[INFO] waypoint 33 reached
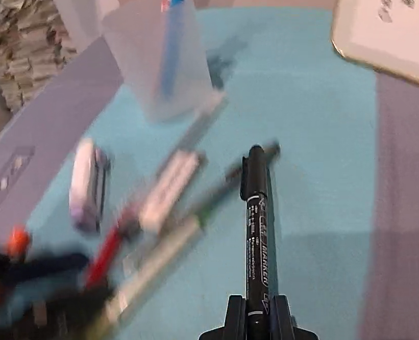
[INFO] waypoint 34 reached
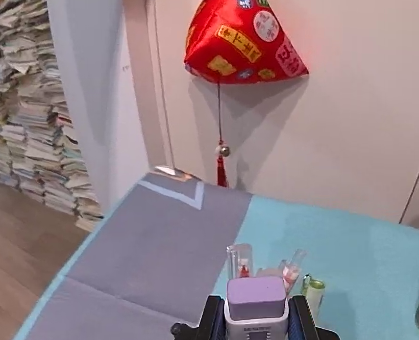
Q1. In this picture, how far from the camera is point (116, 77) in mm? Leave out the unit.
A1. 598

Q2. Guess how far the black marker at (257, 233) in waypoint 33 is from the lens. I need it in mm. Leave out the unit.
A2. 140

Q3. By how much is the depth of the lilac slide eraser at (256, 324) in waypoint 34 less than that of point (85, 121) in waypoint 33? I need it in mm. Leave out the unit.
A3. 205

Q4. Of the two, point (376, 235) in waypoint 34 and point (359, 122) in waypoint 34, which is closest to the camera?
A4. point (376, 235) in waypoint 34

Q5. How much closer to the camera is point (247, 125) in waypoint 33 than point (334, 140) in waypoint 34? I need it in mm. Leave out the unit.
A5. 297

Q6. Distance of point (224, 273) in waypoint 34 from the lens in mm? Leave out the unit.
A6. 312

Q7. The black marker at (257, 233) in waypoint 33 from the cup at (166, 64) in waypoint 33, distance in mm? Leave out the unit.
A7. 152

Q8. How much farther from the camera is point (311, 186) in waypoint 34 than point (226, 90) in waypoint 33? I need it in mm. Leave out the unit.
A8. 337

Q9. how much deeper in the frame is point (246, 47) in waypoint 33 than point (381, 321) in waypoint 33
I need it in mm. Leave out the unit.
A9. 204

